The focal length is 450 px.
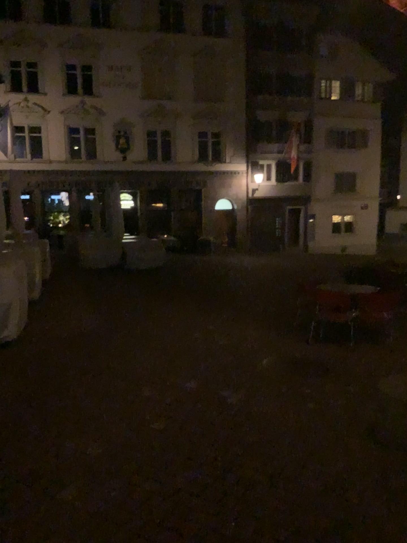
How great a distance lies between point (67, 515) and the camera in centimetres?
232

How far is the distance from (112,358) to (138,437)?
1.76m

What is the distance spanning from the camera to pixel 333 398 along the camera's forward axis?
407cm

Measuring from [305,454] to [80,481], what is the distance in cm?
148

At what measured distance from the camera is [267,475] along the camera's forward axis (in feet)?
9.14

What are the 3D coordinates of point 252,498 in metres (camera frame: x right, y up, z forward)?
(0.28, -1.31, 2.54)

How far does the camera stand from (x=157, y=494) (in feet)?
8.30

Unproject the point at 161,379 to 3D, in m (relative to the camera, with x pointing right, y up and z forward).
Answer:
(-0.40, -1.09, 4.33)

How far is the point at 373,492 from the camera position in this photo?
2.67 metres

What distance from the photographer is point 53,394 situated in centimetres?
385

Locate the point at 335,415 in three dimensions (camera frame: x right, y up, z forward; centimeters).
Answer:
(109, -123, 372)

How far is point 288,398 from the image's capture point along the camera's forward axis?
403 centimetres

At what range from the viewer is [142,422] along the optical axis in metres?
3.42

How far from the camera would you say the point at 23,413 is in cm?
346
